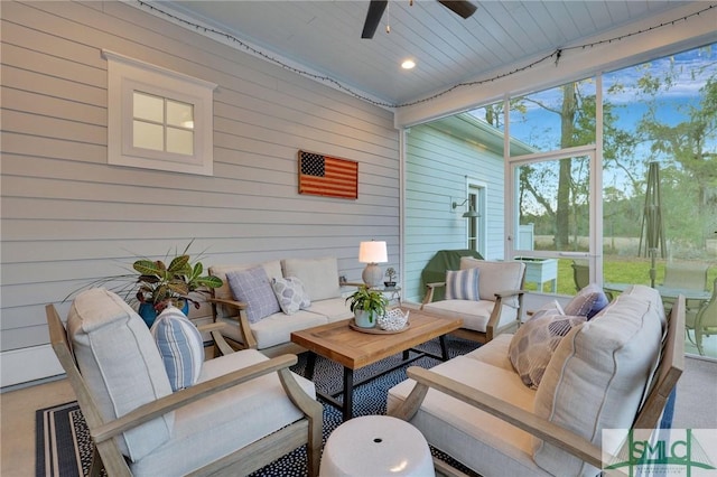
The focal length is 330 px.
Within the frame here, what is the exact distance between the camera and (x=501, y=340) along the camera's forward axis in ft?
8.07

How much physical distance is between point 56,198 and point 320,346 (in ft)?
8.24

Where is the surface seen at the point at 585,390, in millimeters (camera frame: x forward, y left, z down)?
(1135, -770, 515)

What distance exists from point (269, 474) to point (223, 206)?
106 inches

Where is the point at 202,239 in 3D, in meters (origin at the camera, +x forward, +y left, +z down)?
(3.52, 1.65, 0.01)

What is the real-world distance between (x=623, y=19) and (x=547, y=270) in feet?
9.10

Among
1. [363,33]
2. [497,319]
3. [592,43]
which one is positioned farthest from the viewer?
[592,43]

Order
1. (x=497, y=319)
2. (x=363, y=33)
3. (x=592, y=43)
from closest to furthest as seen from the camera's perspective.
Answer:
(x=363, y=33) → (x=497, y=319) → (x=592, y=43)

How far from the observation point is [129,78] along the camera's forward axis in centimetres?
304

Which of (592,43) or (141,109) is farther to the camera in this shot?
(592,43)

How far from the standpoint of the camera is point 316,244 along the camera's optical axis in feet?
14.8

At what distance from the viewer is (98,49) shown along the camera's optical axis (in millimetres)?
2885

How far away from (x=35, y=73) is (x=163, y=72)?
0.94 m

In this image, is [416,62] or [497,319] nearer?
[497,319]

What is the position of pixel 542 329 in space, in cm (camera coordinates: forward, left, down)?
(181, -100, 49)

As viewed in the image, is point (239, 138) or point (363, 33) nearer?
point (363, 33)

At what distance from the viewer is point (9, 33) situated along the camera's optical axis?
8.34 ft

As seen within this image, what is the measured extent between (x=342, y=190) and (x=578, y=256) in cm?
306

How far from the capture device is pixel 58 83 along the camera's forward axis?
2.73m

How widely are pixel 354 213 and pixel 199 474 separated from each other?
12.8 feet

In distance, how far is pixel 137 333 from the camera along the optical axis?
129 centimetres

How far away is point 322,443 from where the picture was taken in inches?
71.2

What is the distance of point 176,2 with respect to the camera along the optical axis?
10.6 ft
